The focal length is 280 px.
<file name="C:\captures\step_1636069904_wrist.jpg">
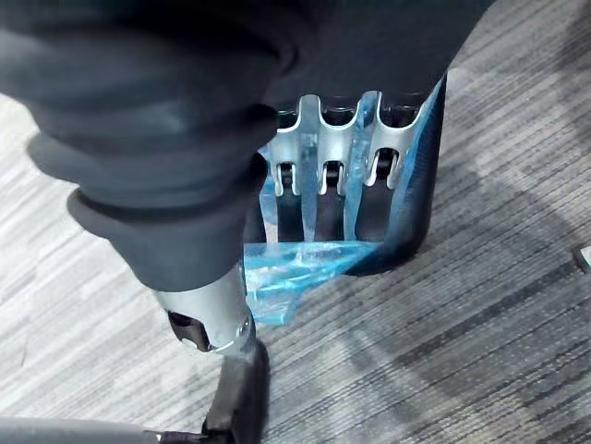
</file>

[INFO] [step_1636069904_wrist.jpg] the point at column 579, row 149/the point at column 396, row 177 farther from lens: The point at column 579, row 149.
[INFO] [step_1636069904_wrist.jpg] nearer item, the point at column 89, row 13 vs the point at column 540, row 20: The point at column 89, row 13.
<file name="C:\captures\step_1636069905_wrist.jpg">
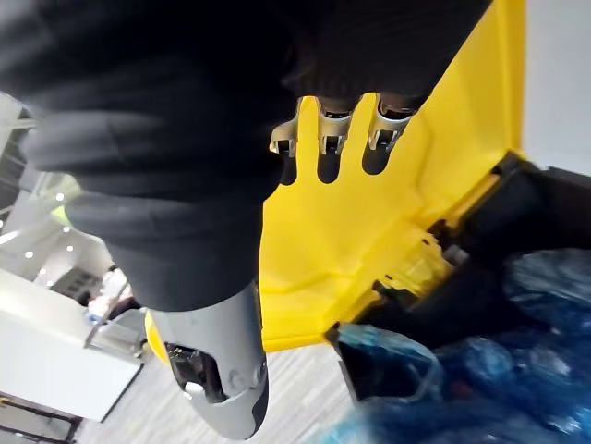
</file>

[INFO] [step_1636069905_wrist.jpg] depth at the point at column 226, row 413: 8.0 cm.
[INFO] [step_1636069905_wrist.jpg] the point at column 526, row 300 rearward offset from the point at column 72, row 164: 35.3 cm.
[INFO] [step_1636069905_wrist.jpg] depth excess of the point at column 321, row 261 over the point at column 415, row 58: 31.1 cm.
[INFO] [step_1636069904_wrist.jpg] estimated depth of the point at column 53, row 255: 76.6 cm.
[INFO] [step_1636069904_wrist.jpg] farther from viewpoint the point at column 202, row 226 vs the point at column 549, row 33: The point at column 549, row 33.
